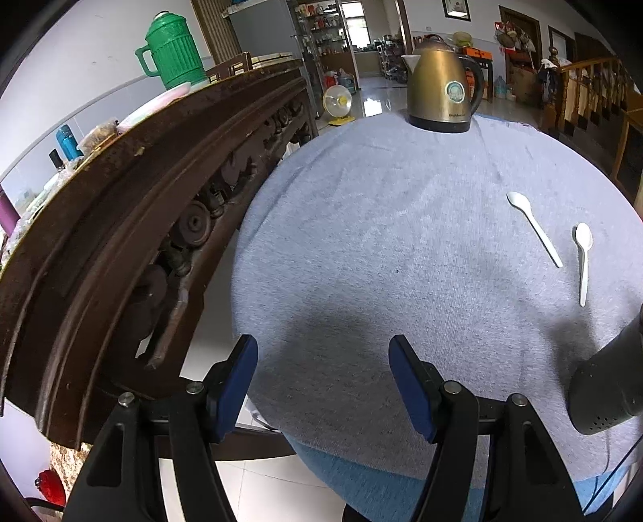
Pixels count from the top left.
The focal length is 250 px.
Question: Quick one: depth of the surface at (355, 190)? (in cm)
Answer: 33.4 centimeters

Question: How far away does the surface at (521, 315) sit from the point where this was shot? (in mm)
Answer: 172 millimeters

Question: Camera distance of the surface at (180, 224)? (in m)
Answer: 0.250 meters

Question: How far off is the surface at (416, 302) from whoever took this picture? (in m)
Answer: 0.211 meters

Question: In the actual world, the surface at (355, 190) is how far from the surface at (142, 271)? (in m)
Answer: 0.287 meters

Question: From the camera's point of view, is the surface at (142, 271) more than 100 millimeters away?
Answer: yes

